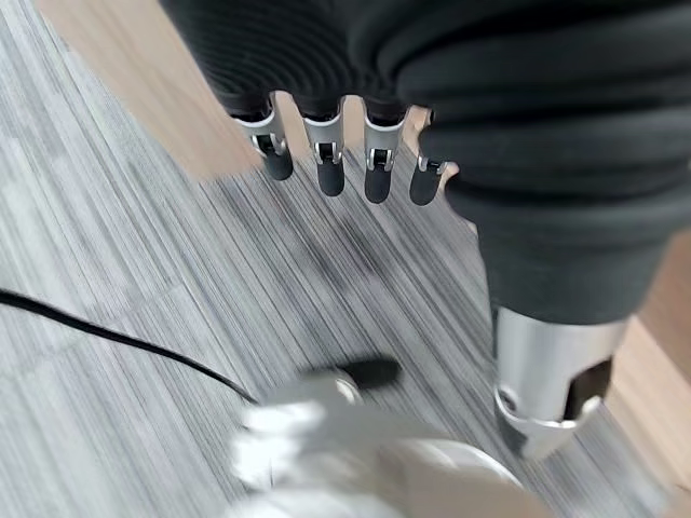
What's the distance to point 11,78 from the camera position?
approx. 28.8 inches

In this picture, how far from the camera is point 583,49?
approx. 1.5 inches

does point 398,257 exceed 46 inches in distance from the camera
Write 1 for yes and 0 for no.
0

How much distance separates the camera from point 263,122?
approx. 5.1 inches

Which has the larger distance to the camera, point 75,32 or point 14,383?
point 14,383

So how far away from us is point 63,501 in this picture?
approx. 21.4 inches

